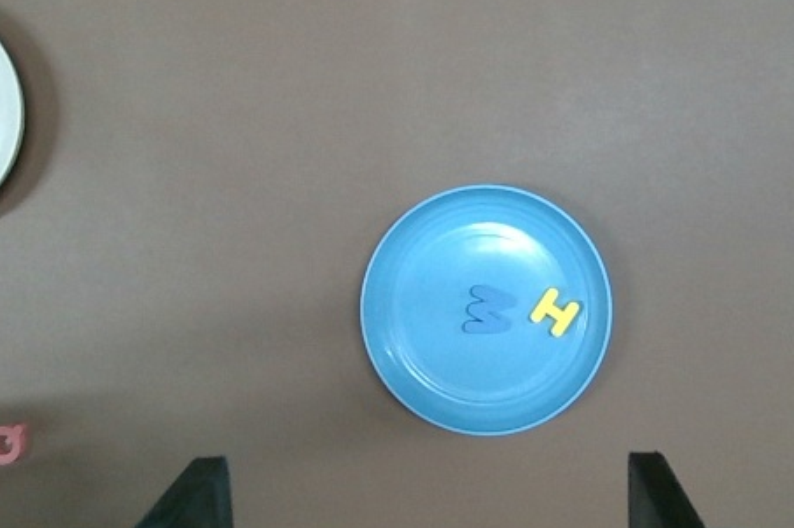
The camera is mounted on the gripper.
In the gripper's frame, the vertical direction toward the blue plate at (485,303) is down.
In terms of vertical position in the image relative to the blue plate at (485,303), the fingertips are further down.
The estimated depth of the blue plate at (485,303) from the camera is 22 inches.
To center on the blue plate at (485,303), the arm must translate right.
